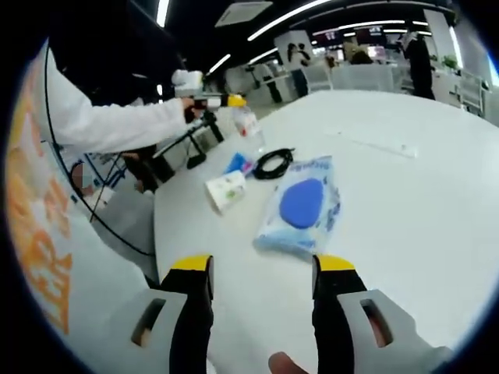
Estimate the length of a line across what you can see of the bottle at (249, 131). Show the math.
Physical size ≈ 6.0 cm
Edge pixels: (240, 135), (261, 127)
Size in pixels = √((261 − 240)² + (135 − 127)²) = 22 px
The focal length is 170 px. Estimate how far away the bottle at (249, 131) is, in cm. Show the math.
Distance = focal length × physical size ÷ size in pixels = 170 × 6.0 ÷ 22 = 46.4 cm
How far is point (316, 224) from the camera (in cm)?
23.5
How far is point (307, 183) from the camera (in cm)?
30.8
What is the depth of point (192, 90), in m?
0.332
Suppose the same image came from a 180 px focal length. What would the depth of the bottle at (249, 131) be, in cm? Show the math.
Distance = focal length × physical size ÷ size in pixels = 180 × 6.0 ÷ 22 = 49.1 cm
